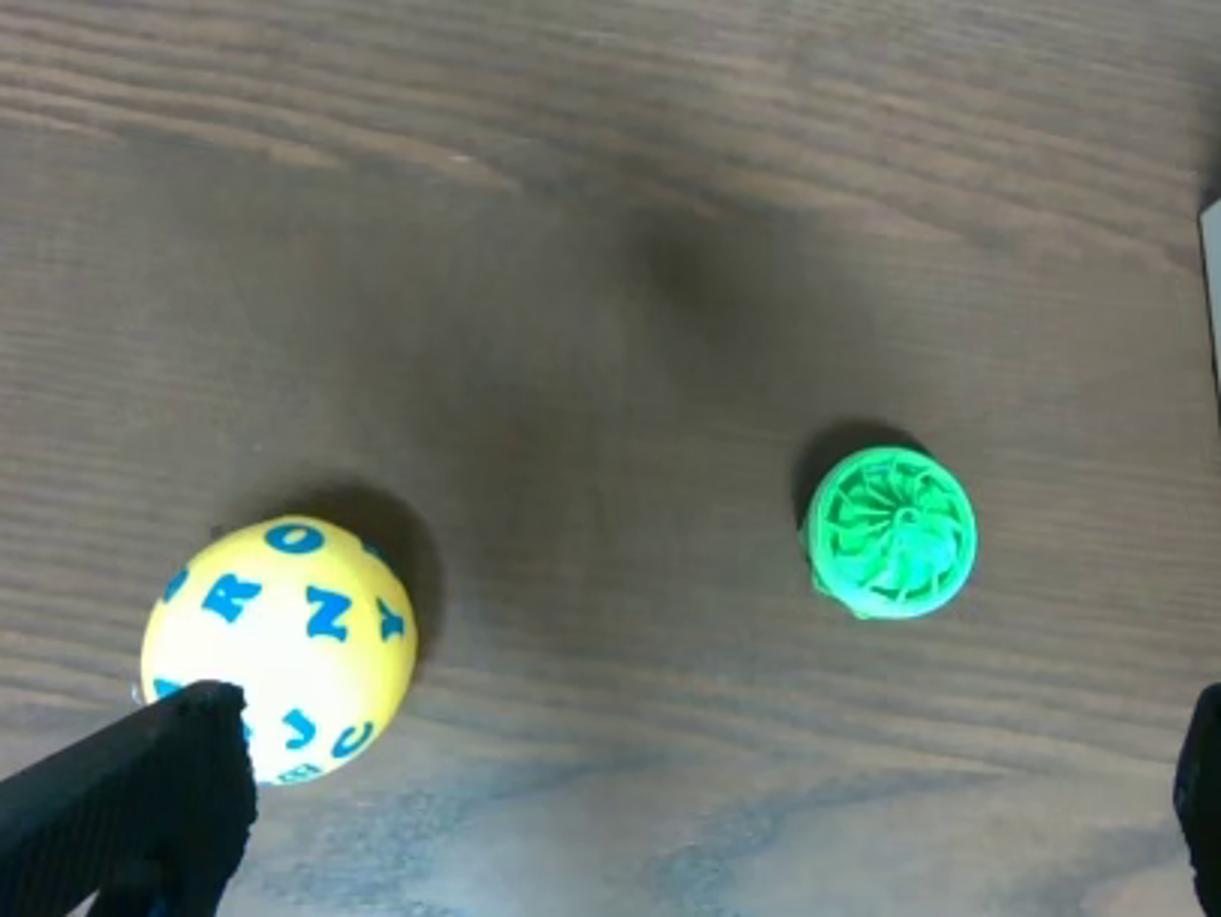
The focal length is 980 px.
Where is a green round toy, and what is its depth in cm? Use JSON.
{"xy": [891, 521], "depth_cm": 29.3}
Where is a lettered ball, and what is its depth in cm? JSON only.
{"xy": [284, 614], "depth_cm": 23.1}
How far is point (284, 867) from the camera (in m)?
0.269
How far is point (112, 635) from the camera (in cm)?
28.1
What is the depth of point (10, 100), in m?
0.328
